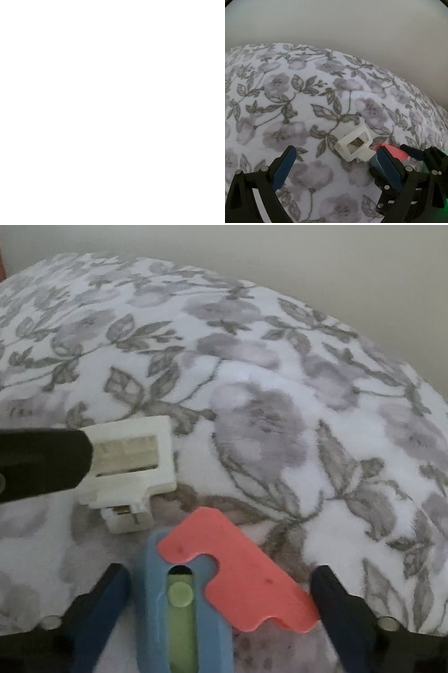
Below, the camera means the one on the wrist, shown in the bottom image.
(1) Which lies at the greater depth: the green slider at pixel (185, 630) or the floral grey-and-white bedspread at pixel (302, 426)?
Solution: floral grey-and-white bedspread
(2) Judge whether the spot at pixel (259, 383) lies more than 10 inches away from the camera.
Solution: no
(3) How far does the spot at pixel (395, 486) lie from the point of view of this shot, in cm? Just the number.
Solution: 15.2
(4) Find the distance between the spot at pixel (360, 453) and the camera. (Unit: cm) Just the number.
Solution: 16.4
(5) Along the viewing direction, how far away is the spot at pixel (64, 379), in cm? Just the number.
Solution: 18.7
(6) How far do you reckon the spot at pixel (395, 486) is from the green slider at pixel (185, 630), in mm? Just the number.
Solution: 148
